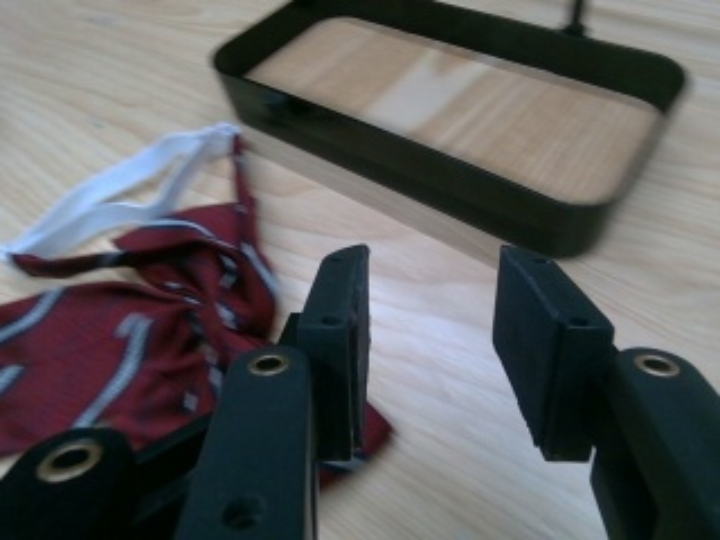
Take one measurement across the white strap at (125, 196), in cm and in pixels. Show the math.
Physical size ≈ 11.0 cm
Endpoints: (5, 262), (233, 139)
Apparent size = √((233 - 5)² + (262 - 139)²) = 259 px
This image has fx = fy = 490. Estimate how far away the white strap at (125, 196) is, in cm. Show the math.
Depth = focal length × physical size / apparent size = 490 × 11.0 / 259 = 20.8 cm
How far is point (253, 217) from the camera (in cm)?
20.6
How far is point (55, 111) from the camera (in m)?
0.277
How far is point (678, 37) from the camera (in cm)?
25.8
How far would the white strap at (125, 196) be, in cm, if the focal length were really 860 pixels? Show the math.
Depth = focal length × physical size / apparent size = 860 × 11.0 / 259 = 36.5 cm
